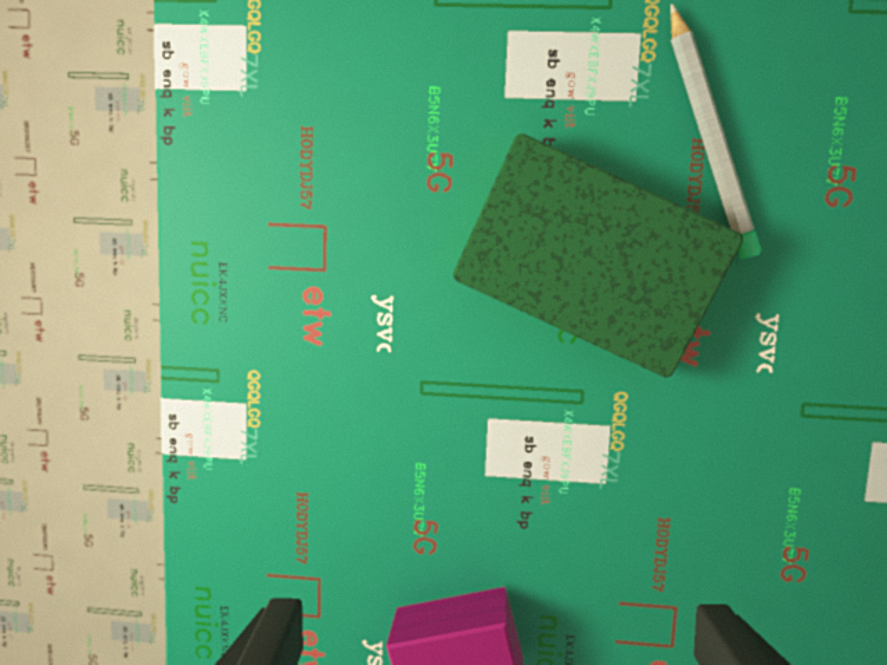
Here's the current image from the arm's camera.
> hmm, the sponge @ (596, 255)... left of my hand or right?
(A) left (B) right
B
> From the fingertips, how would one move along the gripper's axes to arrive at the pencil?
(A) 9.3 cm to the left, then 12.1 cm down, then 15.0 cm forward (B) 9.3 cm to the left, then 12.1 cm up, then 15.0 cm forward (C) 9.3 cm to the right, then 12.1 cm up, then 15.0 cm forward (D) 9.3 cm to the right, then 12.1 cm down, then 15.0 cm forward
C
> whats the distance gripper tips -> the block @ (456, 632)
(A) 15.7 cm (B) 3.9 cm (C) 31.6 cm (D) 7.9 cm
A
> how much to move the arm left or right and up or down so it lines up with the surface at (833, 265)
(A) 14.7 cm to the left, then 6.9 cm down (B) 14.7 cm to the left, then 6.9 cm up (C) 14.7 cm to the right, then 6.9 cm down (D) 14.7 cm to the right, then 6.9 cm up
D
